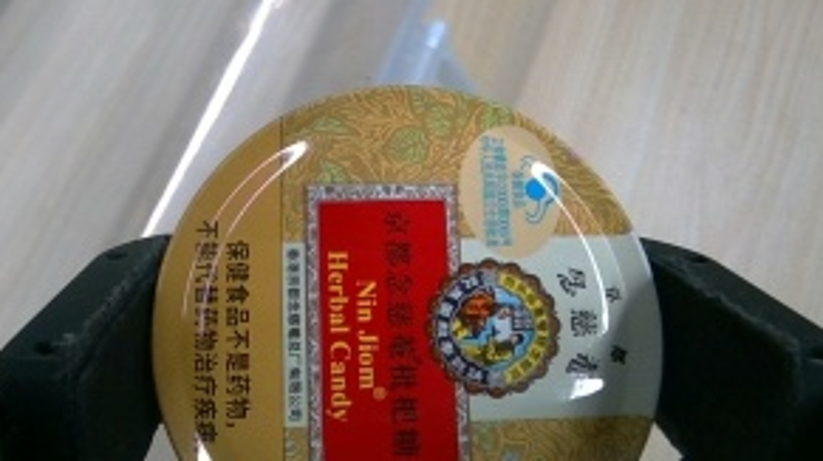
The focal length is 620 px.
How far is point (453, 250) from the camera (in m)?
0.081
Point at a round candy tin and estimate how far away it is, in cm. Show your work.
Location: (405, 309)
Edge pixels: (156, 329), (657, 329)
Apparent size = 657 - 156 = 501 px
Real size ≈ 6.6 cm
Depth = focal length * real size / apparent size = 620 * 6.6 / 501 = 8.2 cm
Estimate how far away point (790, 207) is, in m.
0.247
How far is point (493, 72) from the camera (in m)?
0.259
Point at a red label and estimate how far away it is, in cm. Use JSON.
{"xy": [388, 400], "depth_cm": 7.8}
